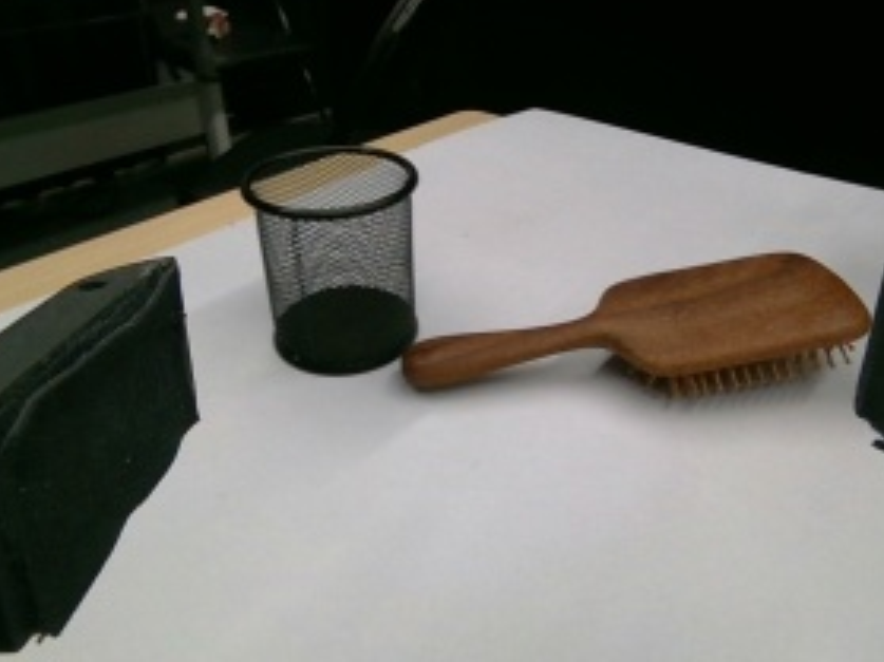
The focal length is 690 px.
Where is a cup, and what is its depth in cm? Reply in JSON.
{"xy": [331, 251], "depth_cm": 33.4}
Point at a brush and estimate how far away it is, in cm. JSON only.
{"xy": [730, 324], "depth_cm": 34.8}
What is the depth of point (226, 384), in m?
0.366
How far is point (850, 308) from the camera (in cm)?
35.3
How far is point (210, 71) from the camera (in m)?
1.804
